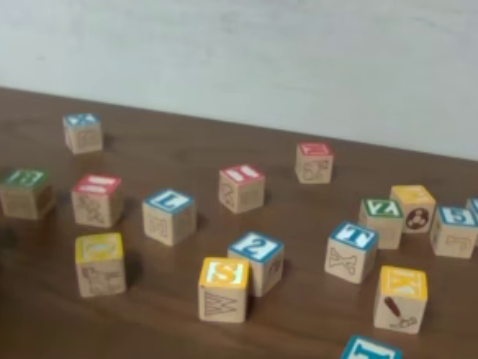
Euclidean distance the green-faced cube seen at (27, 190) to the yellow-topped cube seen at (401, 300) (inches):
11.7
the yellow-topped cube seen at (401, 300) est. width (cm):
3.2
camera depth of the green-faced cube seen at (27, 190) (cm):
41.5
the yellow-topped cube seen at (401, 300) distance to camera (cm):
34.1
